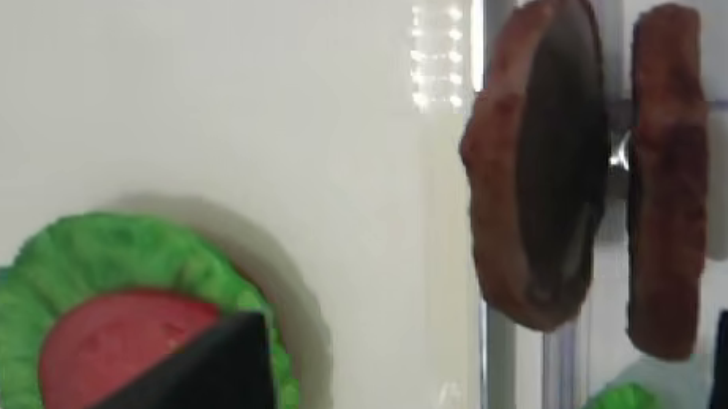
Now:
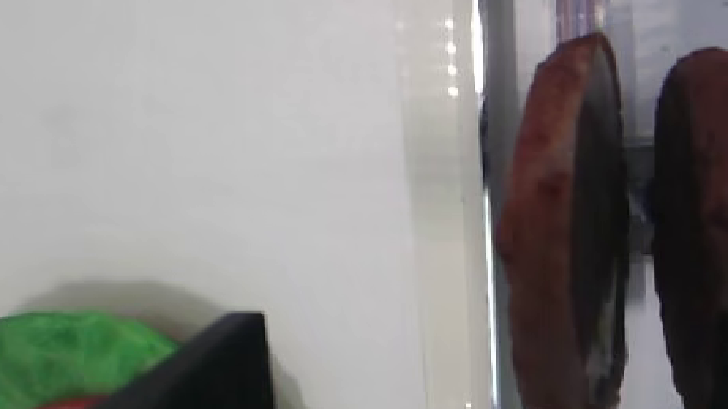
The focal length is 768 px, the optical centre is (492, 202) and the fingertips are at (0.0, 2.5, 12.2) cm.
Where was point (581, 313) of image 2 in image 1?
[527, 215]
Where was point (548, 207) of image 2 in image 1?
[501, 122]
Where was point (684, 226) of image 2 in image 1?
[632, 157]
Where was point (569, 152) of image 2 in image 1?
[523, 78]
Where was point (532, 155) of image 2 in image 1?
[495, 80]
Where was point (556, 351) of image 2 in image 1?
[504, 244]
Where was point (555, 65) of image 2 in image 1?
[526, 9]
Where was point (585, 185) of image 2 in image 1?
[543, 113]
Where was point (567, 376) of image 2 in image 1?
[513, 267]
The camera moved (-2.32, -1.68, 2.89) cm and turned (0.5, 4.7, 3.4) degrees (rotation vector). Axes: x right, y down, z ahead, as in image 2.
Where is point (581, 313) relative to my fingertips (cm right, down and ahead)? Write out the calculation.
In image 1: (527, 215)
Lens distortion: small
With the camera's turn undone = (527, 215) rotated by (-0.5, -4.7, -3.4) degrees = (465, 221)
Disparity in x = 465 - 581 = -116 px
Pixels from centre = 465 - 492 = -27 px
Depth = (focal length * move right - pixels from centre * move ahead) / disparity = (768 * (-2.32) - (-27) * 2.89) / (-116) = (-1781.76 - (-78.03)) / (-116) = -1703.73 / (-116) = 14.7 cm
Right of the camera = (x - centre x) * depth / focal length = (581 - 492) * 14.7 / 768 = 1.7 cm
Down from the camera = (y - centre y) * depth / focal length = (313 - 202) * 14.7 / 768 = 2.1 cm
From the fingertips = (right, down, depth) - fingertips = (1.7, 2.1, 14.7) - (0.0, 2.5, 12.2) = (1.7, -0.4, 2.5) cm
If I closed now, would that point be between the fingertips? no
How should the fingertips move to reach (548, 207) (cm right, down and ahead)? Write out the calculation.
In image 1: (501, 122)
Lens distortion: small
With the camera's turn undone = (501, 122) rotated by (-0.5, -4.7, -3.4) degrees = (433, 130)
Disparity in x = 433 - 548 = -115 px
Pixels from centre = 433 - 492 = -59 px
Depth = (focal length * move right - pixels from centre * move ahead) / disparity = (768 * (-2.32) - (-59) * 2.89) / (-115) = (-1781.76 - (-170.51)) / (-115) = -1611.25 / (-115) = 14.0 cm
Right of the camera = (x - centre x) * depth / focal length = (548 - 492) * 14.0 / 768 = 1.0 cm
Down from the camera = (y - centre y) * depth / focal length = (207 - 202) * 14.0 / 768 = 0.1 cm
From the fingertips = (right, down, depth) - fingertips = (1.0, 0.1, 14.0) - (0.0, 2.5, 12.2) = (1.0, -2.4, 1.8) cm
If I closed now, would that point be between the fingertips? no
